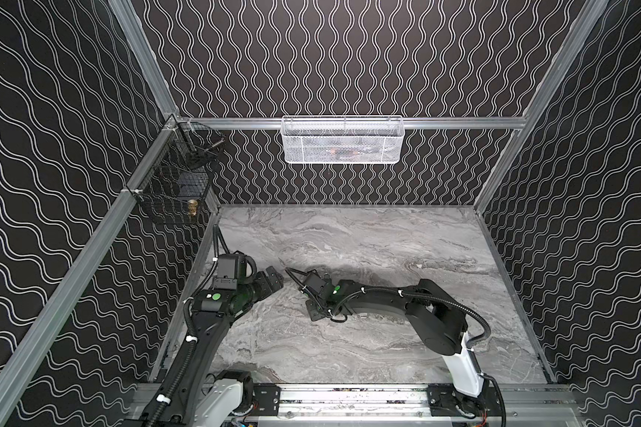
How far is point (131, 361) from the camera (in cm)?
76.1
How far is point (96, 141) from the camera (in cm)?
63.1
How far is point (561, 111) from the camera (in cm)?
81.8
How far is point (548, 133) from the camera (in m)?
0.874
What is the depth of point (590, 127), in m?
0.716
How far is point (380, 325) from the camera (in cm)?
89.6
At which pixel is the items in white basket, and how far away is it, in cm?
(331, 150), 97.5 cm
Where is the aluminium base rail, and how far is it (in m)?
(547, 404), 0.769 m
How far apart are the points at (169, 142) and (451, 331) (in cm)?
93.8
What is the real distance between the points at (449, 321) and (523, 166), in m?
0.753
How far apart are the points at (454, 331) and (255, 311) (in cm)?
63.5
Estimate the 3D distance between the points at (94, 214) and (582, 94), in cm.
126.4
